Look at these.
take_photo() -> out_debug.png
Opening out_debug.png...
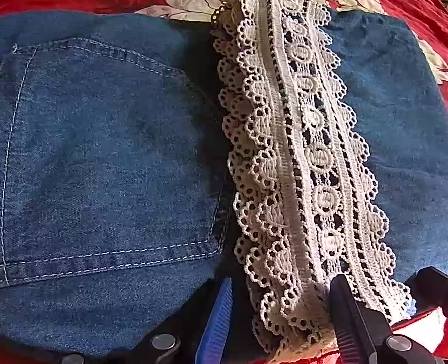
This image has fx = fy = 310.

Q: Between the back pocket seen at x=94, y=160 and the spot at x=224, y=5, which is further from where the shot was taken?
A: the spot at x=224, y=5
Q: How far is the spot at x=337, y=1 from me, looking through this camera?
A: 28.8 centimeters
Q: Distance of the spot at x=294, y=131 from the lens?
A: 13.2 centimeters
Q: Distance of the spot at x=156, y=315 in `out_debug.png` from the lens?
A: 10.0 centimeters
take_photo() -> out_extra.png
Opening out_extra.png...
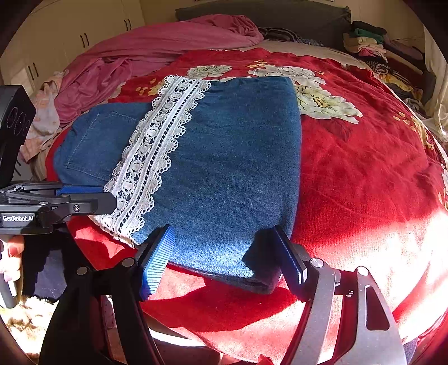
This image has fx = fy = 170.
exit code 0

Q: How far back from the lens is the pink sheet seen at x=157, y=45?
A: 53.0 centimeters
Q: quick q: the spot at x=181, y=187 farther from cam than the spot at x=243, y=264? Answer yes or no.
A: yes
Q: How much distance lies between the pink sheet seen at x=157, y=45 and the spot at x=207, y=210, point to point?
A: 80.0 centimeters
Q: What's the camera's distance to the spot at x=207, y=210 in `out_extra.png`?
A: 11.9 centimeters
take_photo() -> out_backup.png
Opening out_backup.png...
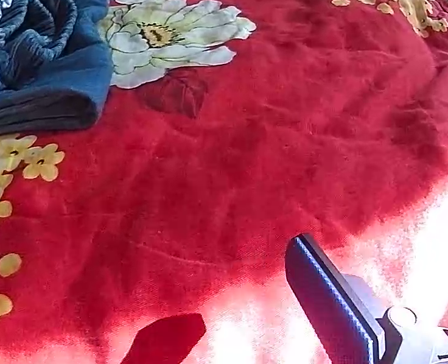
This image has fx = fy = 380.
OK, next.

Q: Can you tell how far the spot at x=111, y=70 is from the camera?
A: 21.9 centimeters
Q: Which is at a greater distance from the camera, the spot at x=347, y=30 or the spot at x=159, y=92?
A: the spot at x=347, y=30
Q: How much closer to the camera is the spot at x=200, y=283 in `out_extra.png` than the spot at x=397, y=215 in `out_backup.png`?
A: 5.9 centimeters
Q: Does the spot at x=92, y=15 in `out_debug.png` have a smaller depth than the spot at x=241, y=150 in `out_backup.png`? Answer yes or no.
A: yes
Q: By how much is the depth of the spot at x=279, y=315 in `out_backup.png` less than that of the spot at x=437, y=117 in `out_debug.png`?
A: 4.3 centimeters
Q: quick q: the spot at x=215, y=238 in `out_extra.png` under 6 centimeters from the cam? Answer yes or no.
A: no
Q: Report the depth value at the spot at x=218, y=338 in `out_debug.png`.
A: 8.8 centimeters
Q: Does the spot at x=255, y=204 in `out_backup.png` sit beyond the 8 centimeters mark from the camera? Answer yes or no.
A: yes
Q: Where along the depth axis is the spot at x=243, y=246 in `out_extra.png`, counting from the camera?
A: 10.3 centimeters
